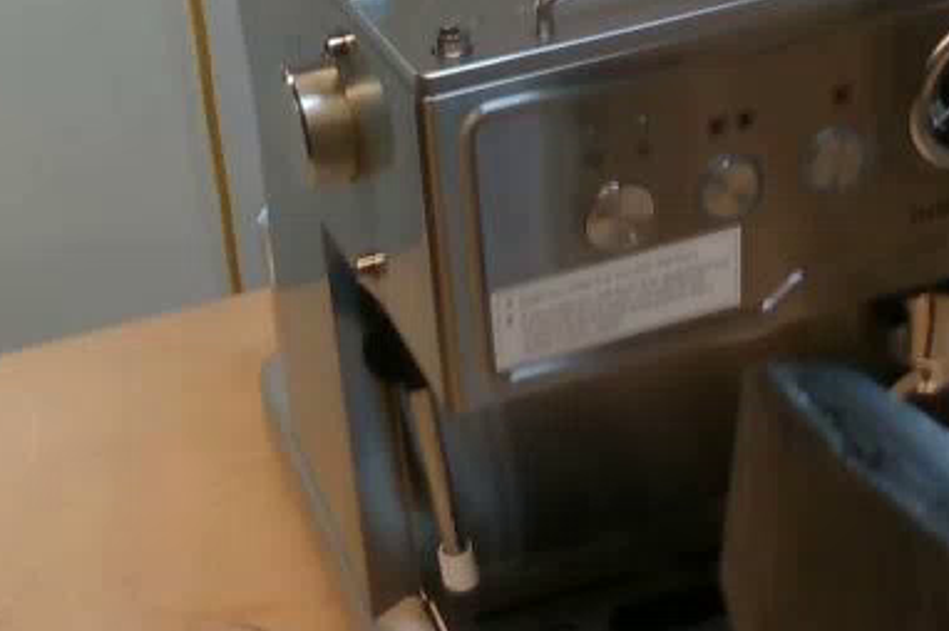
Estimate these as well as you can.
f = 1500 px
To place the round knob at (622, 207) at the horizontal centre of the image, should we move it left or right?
Left.
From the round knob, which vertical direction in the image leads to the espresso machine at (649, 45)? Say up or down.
Up.
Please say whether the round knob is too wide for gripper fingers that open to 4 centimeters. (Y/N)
N.
